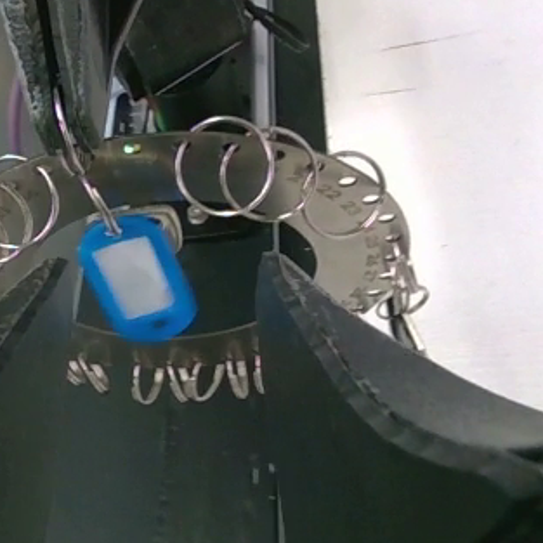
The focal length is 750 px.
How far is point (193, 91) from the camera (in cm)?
50.7
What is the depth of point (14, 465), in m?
0.093
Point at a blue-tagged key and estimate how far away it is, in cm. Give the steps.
Position in the image: (129, 262)
Edges: (96, 295), (175, 261)
Size in pixels = √((175 − 96)² + (295 − 261)²) = 86 px
True size ≈ 2.2 cm
Depth = focal length × true size / size in pixels = 750 × 2.2 / 86 = 19.2 cm
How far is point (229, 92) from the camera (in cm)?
51.1
